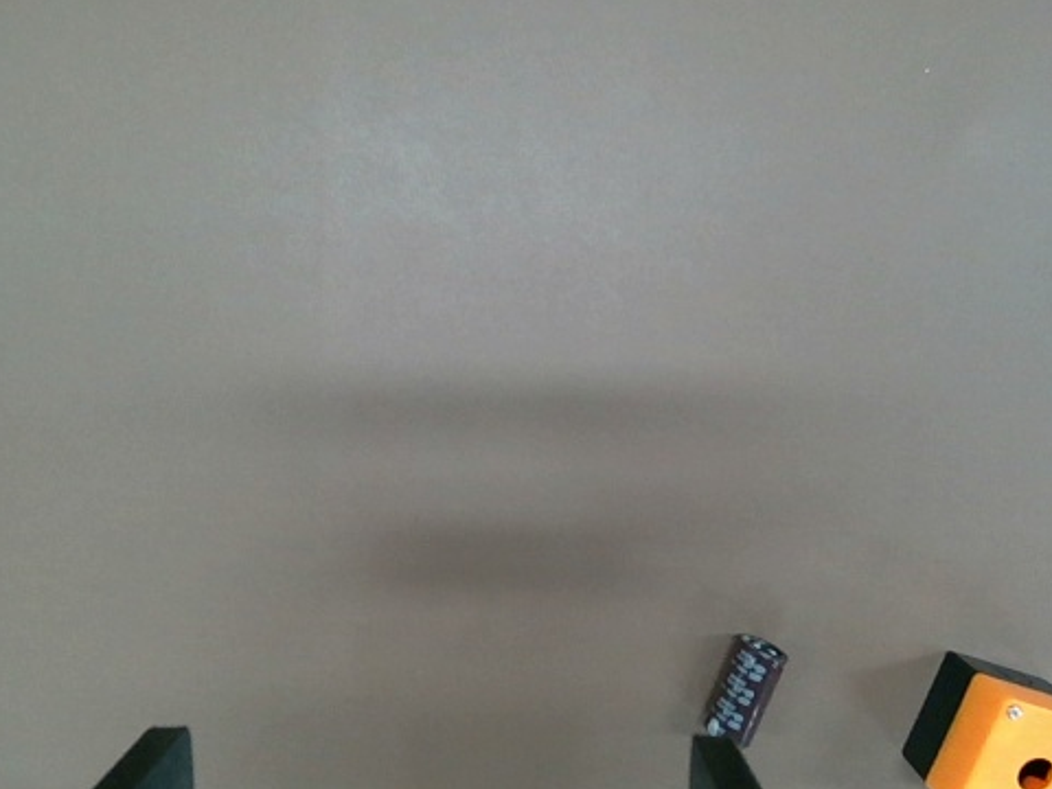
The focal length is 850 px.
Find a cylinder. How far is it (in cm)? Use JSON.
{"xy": [746, 689], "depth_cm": 49.9}
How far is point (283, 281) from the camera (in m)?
0.473
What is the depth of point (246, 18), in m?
0.446
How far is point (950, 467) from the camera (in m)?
0.497
